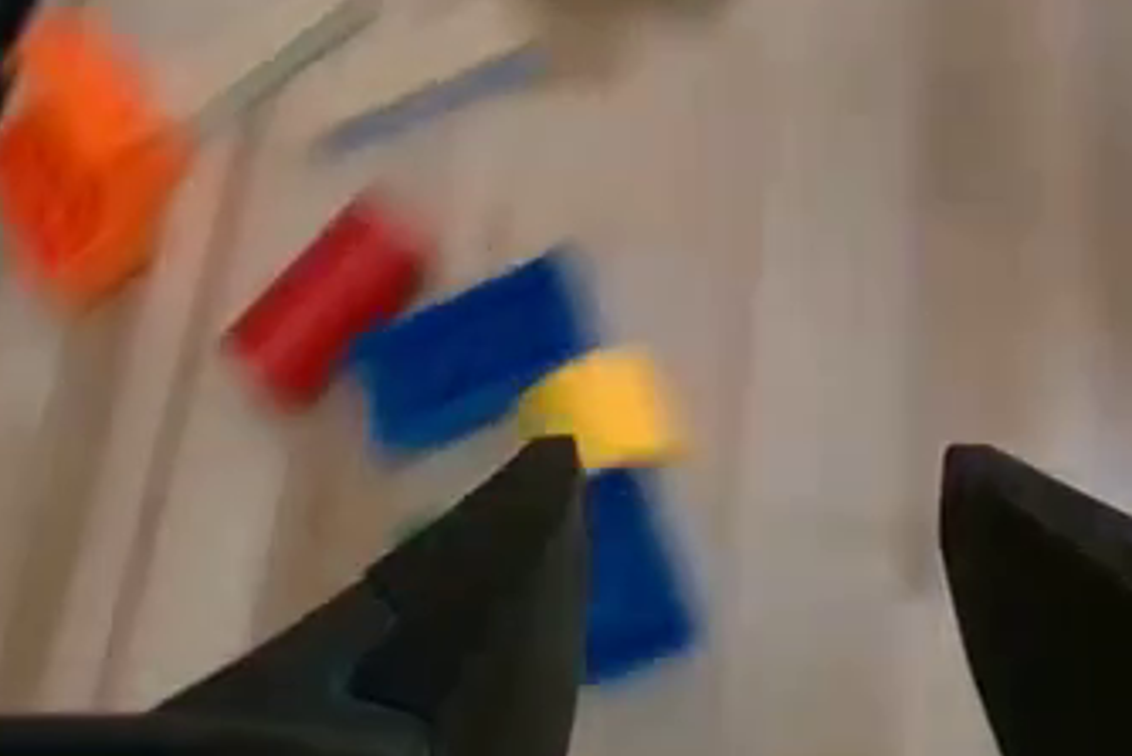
Prompt: After rotating this photo by 360 degrees, is the yellow block near x=598, y=405 to the left or right of the red cylinder near x=350, y=286?
Response: right

Prompt: If a vertical line is drawn on the image halfway between the yellow block near x=598, y=405 and the red cylinder near x=350, y=286, is the yellow block near x=598, y=405 to its right or left?
Response: right

